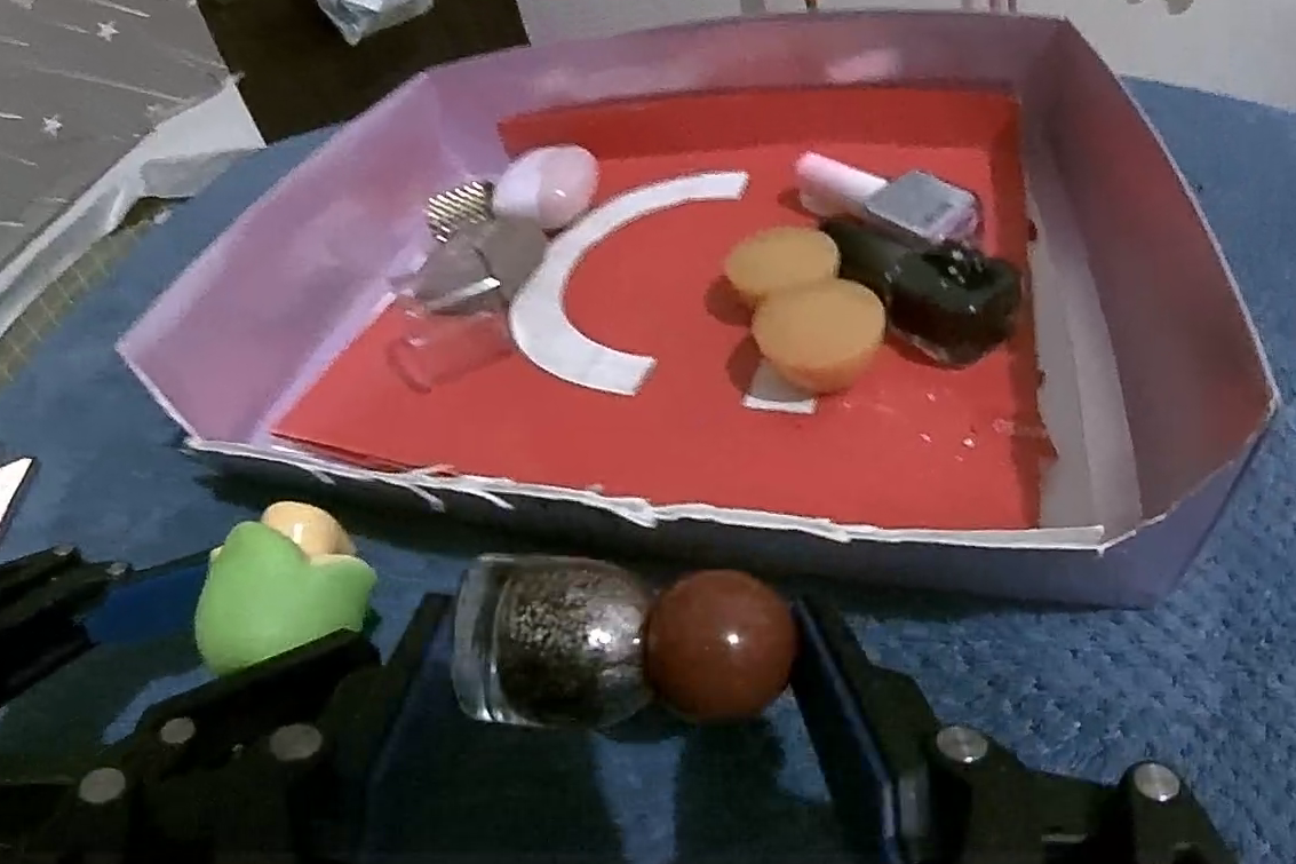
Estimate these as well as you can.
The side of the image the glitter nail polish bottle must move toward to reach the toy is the left.
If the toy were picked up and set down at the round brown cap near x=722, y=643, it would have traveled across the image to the right.
